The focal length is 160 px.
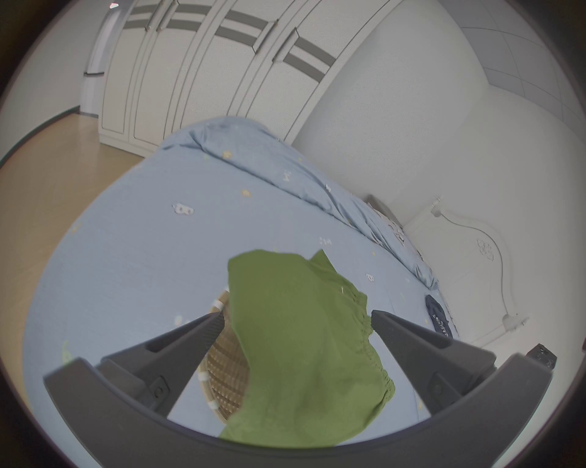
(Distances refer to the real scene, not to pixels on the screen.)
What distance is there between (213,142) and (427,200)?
80.61 inches

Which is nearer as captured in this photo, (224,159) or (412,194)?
(224,159)

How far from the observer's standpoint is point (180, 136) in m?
0.444

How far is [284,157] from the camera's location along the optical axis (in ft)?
2.212

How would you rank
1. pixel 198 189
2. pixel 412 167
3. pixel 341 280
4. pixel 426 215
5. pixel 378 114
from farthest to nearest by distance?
pixel 412 167
pixel 426 215
pixel 378 114
pixel 198 189
pixel 341 280

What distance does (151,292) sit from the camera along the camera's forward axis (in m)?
0.182

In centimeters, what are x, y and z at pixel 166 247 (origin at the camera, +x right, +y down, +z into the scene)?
(-23.0, 2.4, 23.9)

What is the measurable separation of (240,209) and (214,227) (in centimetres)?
10.5

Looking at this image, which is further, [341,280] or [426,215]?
[426,215]

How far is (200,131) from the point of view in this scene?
0.469 metres

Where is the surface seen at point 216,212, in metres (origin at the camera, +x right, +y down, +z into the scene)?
(-0.184, -0.052, 0.358)

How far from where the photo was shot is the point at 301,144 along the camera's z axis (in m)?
1.433

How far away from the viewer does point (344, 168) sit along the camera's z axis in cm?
162.0

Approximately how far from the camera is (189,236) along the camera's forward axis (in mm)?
281

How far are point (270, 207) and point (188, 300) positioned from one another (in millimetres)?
346

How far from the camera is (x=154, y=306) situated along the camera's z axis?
6.85 inches

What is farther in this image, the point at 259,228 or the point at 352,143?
the point at 352,143

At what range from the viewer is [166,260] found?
22.7cm

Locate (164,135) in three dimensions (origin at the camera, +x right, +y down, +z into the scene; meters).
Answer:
(-0.884, -0.682, 0.794)

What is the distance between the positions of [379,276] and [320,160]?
1354 mm

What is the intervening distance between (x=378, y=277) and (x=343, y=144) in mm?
1396

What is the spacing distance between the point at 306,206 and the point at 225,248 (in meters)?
0.394

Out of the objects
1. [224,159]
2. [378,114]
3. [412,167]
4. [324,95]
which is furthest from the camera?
[412,167]
